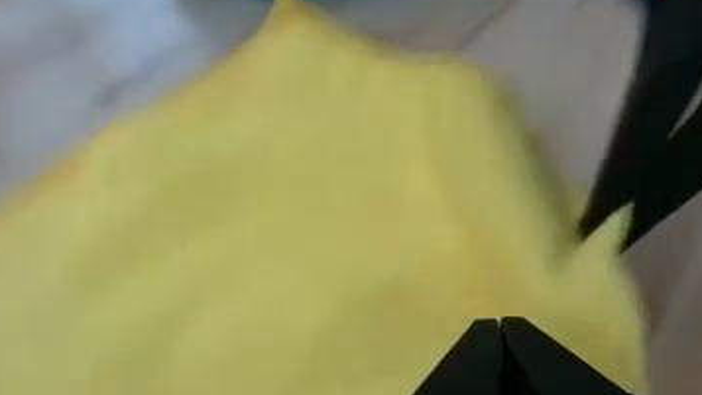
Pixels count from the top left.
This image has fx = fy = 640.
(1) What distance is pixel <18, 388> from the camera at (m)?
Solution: The camera is 0.161 meters from pixel <18, 388>.
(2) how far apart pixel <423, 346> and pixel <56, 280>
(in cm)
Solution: About 10.2 centimeters, straight-line.
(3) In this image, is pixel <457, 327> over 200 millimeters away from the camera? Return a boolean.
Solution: false
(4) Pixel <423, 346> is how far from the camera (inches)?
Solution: 6.1 inches or so.
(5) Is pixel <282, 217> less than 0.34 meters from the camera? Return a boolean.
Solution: true
